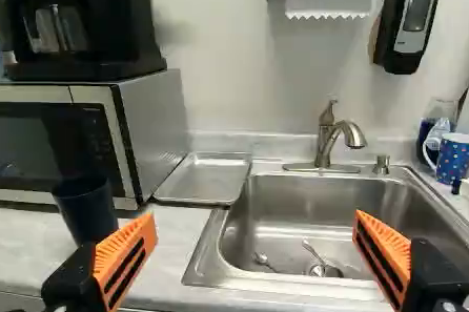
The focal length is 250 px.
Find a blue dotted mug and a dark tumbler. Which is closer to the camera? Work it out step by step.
Blue dotted mug: at (459, 148), depth ≈ 69.8 cm
Dark tumbler: at (85, 203), depth ≈ 41.9 cm
Depths: 41.9 < 69.8
Answer: dark tumbler
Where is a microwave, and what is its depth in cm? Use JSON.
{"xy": [9, 141], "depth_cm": 55.6}
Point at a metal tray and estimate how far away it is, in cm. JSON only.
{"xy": [208, 178], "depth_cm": 80.6}
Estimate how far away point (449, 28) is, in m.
0.74
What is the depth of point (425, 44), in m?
0.69
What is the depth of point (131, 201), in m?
0.59
